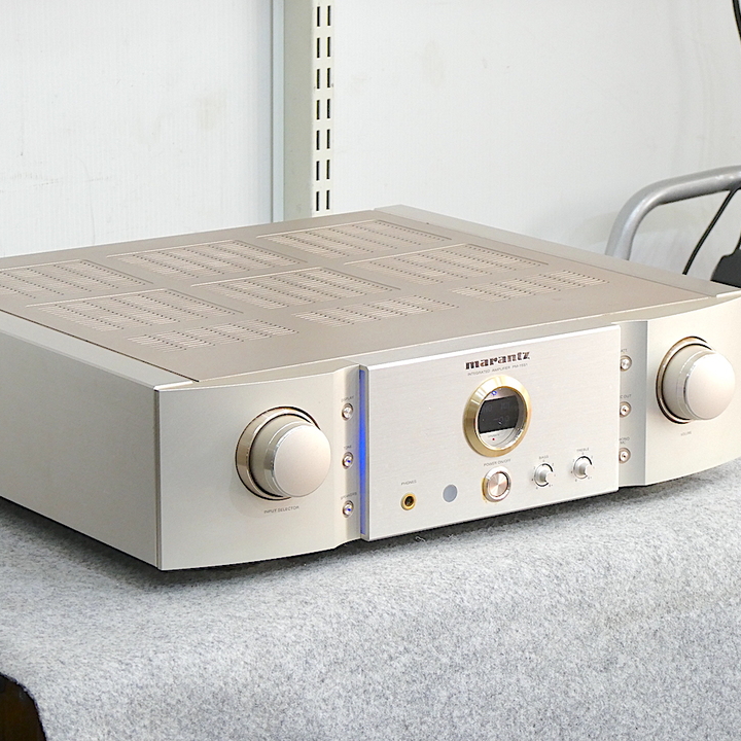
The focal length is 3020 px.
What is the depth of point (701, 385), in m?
1.828
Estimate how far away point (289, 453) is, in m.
1.660
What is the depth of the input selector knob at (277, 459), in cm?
167.2
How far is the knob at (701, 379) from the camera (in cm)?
184.0
